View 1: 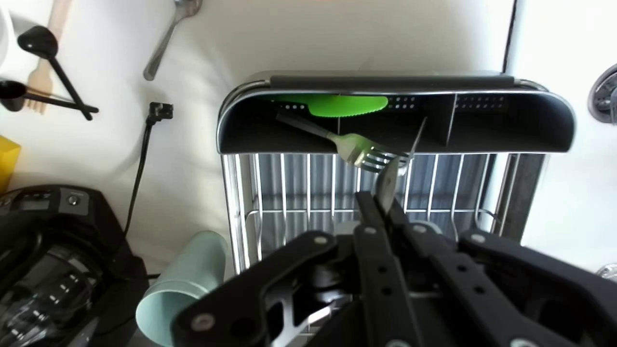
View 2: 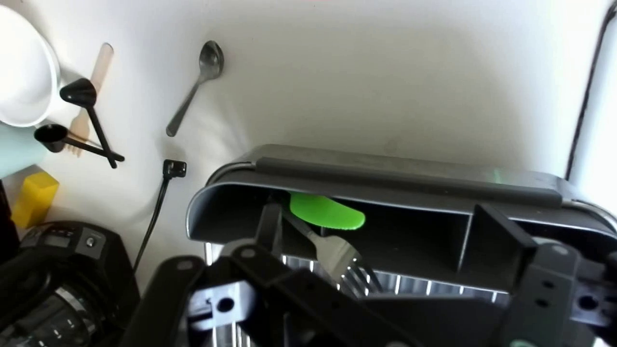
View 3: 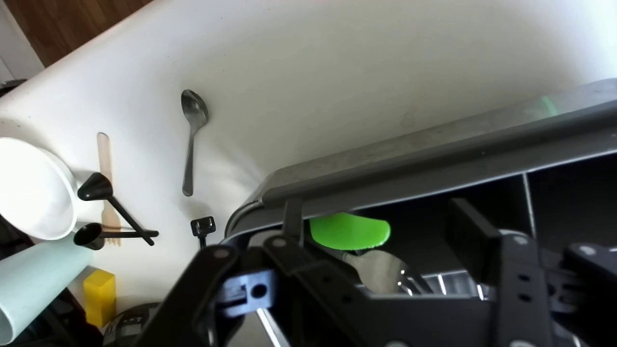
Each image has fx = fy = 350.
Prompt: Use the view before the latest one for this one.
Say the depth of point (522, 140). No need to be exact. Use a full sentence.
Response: Point (522, 140) sits 339 mm from the camera.

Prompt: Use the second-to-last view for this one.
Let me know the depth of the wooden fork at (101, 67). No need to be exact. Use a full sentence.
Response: The depth of the wooden fork at (101, 67) is 422 mm.

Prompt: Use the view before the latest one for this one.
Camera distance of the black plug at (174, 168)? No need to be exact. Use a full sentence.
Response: The black plug at (174, 168) is at a depth of 410 mm.

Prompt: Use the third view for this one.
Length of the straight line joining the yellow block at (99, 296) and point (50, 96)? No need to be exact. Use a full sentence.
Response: Measured in 3D, the distance from the yellow block at (99, 296) to point (50, 96) is 272 mm.

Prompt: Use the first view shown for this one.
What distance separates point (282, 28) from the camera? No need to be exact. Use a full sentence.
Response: Point (282, 28) sits 407 mm from the camera.

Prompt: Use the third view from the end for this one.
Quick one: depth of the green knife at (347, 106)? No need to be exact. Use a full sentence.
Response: The green knife at (347, 106) is at a depth of 282 mm.

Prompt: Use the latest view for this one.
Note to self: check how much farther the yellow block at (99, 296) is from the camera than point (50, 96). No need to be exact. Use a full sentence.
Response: The offset in depth of the yellow block at (99, 296) relative to point (50, 96) is 85 mm.

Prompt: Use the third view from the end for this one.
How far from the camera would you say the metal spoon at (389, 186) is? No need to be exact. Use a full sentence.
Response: The camera is separated from the metal spoon at (389, 186) by 161 mm.

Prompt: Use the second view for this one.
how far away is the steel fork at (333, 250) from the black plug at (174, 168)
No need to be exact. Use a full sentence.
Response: The direct distance between the black plug at (174, 168) and the steel fork at (333, 250) works out to 246 mm.

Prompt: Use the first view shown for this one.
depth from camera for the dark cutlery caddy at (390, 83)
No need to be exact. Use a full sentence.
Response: Measured from the camera, the dark cutlery caddy at (390, 83) is 304 mm away.

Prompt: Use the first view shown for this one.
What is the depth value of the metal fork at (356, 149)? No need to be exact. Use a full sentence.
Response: The z-distance from the camera to the metal fork at (356, 149) is 298 mm.

